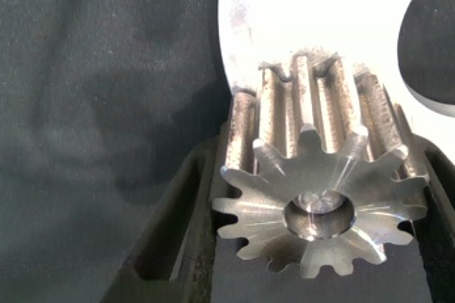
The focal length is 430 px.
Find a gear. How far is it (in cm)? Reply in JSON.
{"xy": [324, 173], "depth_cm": 9.1}
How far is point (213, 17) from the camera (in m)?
0.103
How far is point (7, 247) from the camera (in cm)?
16.0
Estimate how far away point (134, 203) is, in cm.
14.5
